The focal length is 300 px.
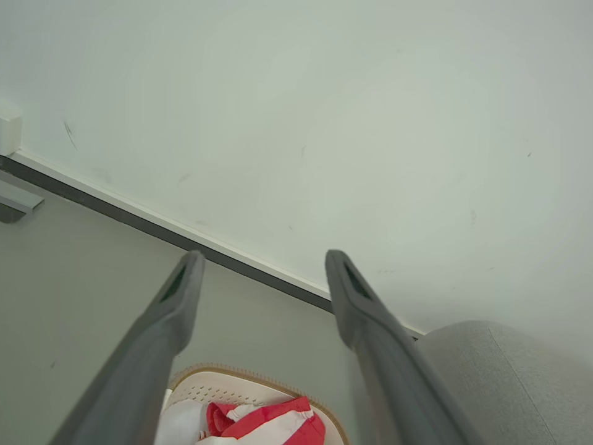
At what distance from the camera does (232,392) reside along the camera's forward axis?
449mm

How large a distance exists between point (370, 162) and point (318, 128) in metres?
0.137

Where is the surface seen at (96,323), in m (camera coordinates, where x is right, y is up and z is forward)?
(-0.370, -0.188, 0.505)

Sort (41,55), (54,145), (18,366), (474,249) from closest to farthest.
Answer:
1. (18,366)
2. (41,55)
3. (54,145)
4. (474,249)

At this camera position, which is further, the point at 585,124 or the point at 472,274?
the point at 472,274

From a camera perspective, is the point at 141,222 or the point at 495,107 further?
the point at 141,222

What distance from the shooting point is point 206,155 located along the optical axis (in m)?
0.648

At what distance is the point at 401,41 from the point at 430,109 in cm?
13.8

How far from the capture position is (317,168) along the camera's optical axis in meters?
0.673

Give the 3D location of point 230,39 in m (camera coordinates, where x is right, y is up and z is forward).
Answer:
(-0.119, 0.330, 0.538)

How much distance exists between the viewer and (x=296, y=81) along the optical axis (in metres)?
0.580

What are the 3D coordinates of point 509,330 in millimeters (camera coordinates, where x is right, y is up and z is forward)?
(410, -210, 612)

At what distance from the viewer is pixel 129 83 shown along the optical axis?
0.564 metres

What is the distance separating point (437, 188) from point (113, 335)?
733 millimetres

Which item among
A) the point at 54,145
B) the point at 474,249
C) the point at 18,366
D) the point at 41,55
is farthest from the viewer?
the point at 474,249

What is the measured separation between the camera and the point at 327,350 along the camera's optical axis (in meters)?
0.782

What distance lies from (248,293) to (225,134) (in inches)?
15.99

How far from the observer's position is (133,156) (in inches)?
25.21

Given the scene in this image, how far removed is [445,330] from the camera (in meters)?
0.649

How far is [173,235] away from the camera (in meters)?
0.746

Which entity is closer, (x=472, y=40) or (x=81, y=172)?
(x=472, y=40)

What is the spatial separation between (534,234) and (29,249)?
1131 millimetres

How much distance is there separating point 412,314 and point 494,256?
0.879 ft
